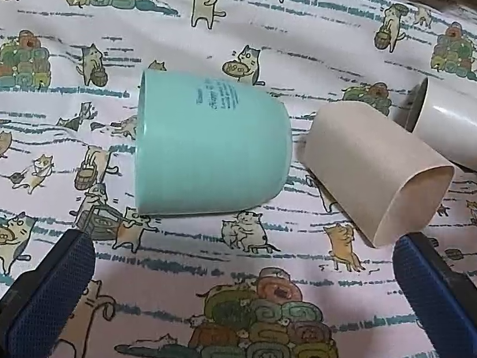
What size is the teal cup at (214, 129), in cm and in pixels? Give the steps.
Physical span ≈ 8.1 cm
Edge pixels: (209, 213), (218, 79)
Apparent span = √((218 − 209)² + (213 − 79)²) = 134 px
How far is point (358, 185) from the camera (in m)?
0.234
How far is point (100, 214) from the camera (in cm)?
21.6
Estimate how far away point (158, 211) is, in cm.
20.2
